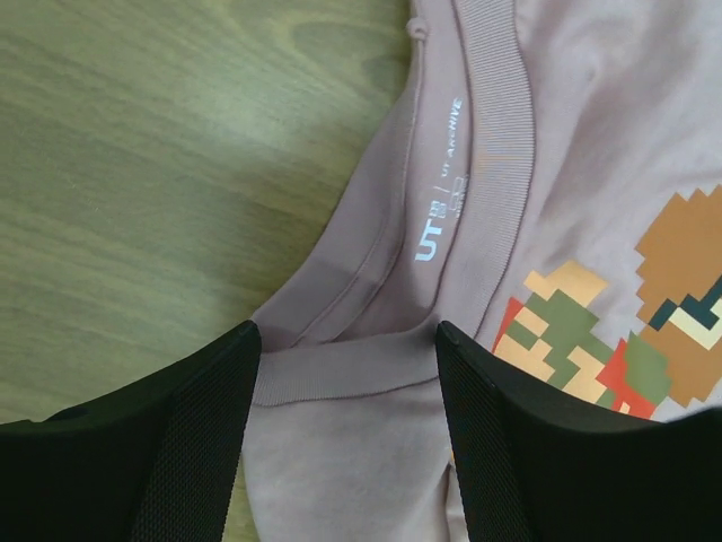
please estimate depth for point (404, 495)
It's about 17.4 centimetres away.
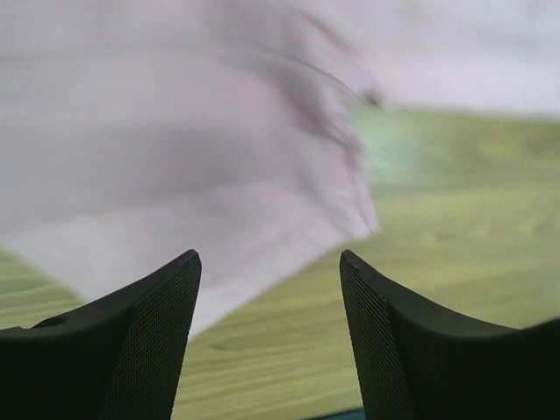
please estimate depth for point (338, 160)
It's about 19.6 centimetres away.
